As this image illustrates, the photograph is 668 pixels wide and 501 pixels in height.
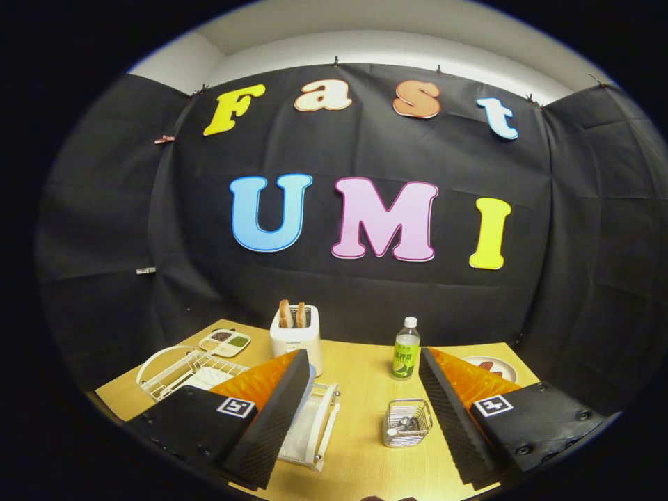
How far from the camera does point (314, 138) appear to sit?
71.8 cm

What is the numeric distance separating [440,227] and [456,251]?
113 millimetres

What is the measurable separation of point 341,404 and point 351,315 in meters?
0.39

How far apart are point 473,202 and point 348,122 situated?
1.810 feet

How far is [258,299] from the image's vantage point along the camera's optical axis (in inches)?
31.61

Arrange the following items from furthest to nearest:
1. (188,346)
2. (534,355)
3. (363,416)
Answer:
(534,355) > (188,346) > (363,416)

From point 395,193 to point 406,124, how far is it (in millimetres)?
316

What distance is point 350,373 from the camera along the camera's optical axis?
53.3 centimetres

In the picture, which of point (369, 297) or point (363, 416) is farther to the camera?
point (369, 297)

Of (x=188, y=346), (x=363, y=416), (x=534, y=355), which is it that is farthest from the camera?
(x=534, y=355)

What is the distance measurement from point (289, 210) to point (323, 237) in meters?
0.16

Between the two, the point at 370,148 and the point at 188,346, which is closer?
the point at 188,346

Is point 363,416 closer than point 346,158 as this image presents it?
Yes

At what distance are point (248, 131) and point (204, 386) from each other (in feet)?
3.20

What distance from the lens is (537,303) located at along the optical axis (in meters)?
0.66

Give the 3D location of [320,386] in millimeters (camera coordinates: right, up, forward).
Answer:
(-44, -349, 428)

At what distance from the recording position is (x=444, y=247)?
69.8cm

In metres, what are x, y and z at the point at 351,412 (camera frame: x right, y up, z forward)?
(0.021, -0.399, 0.372)

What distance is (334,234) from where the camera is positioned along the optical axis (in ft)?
2.43

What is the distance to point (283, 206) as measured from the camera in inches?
29.61

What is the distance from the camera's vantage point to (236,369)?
0.47 meters

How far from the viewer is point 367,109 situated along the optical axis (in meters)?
0.68

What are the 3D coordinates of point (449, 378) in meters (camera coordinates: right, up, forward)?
(0.054, -0.073, 0.084)
